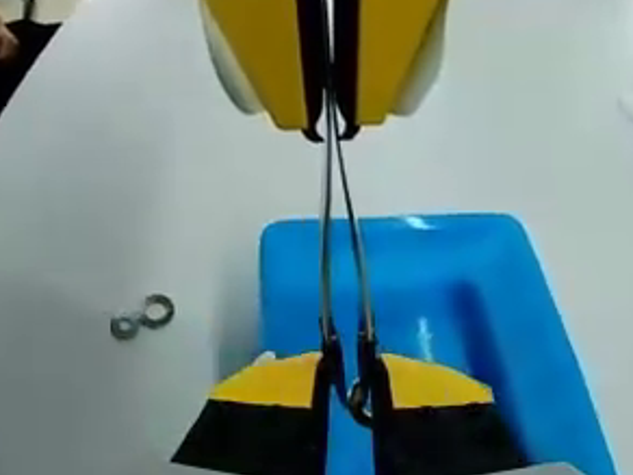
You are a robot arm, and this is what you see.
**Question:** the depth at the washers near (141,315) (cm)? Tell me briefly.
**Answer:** The camera is 21.9 centimeters from the washers near (141,315).

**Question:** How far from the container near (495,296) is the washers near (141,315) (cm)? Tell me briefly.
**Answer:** approx 17.6 centimeters

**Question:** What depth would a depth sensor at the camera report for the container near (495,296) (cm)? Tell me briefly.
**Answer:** Roughly 21.8 centimeters from the viewpoint.

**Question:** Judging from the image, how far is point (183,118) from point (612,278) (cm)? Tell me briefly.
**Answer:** ~31.3 centimeters

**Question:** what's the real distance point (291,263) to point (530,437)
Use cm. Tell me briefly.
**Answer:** Best guess: 13.6 centimeters.

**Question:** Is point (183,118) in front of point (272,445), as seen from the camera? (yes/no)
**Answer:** no

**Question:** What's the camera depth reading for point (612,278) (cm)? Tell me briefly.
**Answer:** About 25.0 centimeters from the camera.

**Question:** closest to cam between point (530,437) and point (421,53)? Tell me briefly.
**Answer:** Point (421,53) is nearer.

